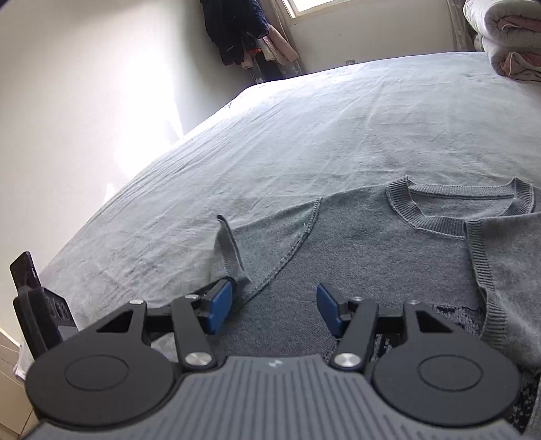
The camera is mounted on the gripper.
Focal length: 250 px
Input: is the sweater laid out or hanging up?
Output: laid out flat
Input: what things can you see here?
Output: a bed, a grey sweater, hanging clothes, black gripper fingers
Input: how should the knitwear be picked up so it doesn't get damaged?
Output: pinch the fabric gently, don't yank it
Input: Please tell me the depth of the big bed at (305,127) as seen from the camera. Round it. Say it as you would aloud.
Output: twenty-three inches
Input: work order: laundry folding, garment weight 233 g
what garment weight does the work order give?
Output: the work order gives a garment weight of 233 g.
